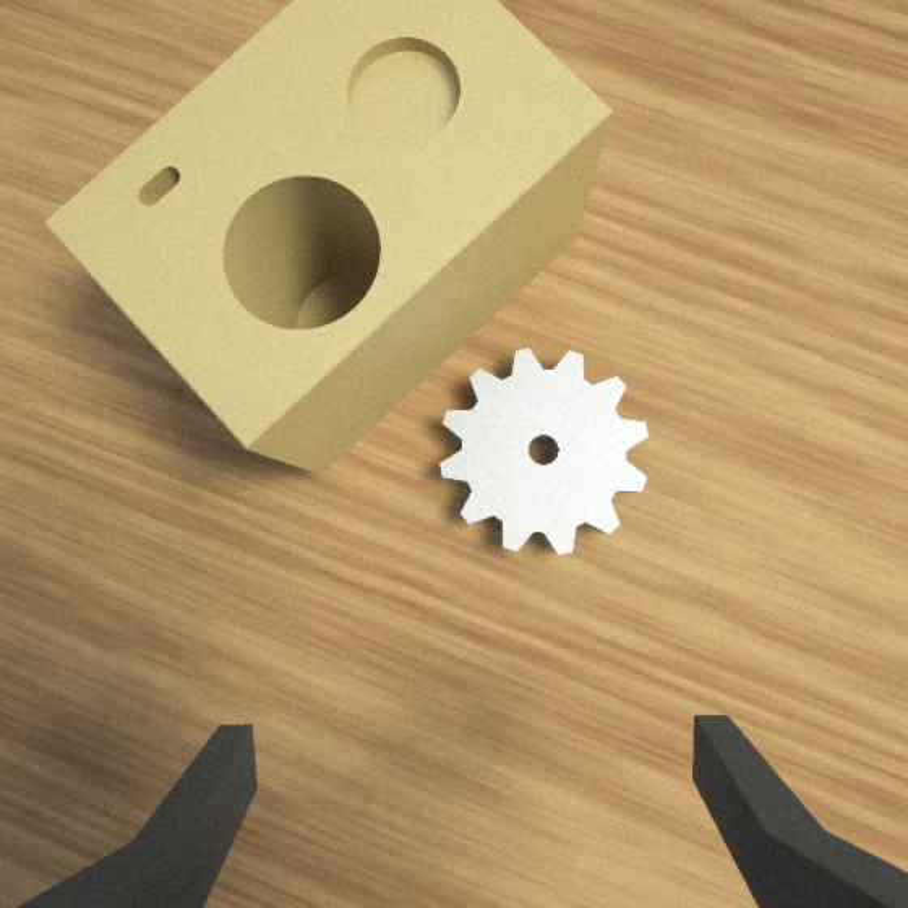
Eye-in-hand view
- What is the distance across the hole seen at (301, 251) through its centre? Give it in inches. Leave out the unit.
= 1.2
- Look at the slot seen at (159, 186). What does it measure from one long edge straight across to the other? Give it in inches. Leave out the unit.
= 0.2
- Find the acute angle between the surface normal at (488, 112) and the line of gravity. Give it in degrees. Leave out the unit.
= 0
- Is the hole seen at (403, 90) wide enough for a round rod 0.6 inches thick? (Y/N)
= Y
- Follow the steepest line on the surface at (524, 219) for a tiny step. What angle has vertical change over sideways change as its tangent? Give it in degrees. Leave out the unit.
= 90
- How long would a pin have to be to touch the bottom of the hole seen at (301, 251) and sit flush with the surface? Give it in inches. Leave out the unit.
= 2.2
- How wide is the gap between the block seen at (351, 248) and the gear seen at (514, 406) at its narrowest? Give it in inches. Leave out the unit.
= 0.4
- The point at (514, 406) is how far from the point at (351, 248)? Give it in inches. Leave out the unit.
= 2.2
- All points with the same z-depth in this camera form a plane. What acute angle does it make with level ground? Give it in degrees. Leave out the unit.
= 7
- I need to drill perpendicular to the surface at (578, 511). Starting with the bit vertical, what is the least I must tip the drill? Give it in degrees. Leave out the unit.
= 0
